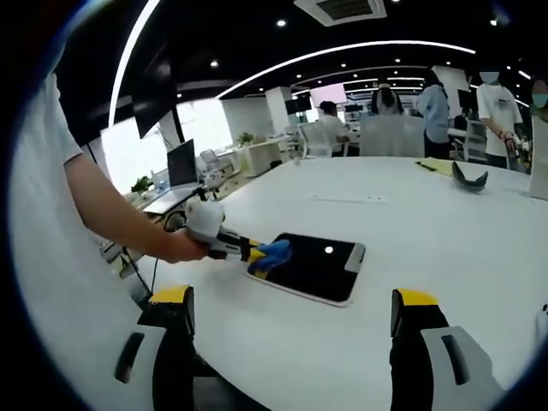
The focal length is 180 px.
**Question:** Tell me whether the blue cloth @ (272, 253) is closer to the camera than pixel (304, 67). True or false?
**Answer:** True.

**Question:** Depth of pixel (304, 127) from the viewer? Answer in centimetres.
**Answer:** Roughly 224.3 centimetres.

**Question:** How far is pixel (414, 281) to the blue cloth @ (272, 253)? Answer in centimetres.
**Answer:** Roughly 30.3 centimetres.

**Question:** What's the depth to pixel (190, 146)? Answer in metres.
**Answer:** Roughly 0.785 metres.

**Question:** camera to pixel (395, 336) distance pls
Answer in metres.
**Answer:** Roughly 0.064 metres.

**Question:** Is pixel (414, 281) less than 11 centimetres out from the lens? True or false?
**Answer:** False.

